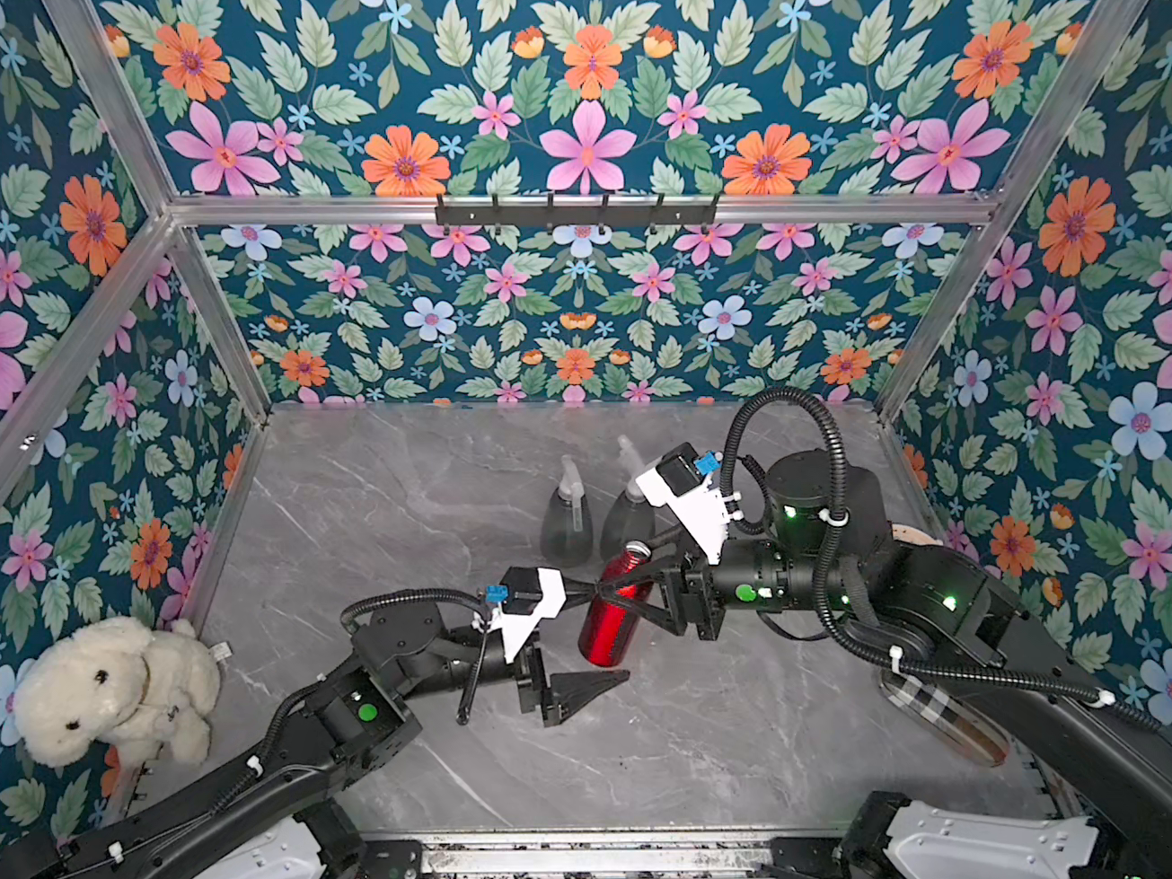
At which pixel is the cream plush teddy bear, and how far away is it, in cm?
(110, 682), 73.5 cm
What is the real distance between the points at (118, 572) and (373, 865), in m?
0.509
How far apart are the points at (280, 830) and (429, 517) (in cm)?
52.6
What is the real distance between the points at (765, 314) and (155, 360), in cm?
96.4
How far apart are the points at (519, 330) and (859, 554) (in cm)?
80.2
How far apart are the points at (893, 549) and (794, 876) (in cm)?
48.7
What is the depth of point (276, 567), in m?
1.017
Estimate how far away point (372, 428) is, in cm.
121.3
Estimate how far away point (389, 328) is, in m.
1.133
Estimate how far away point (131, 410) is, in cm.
90.8
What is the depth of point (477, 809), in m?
0.804
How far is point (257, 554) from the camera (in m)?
1.039
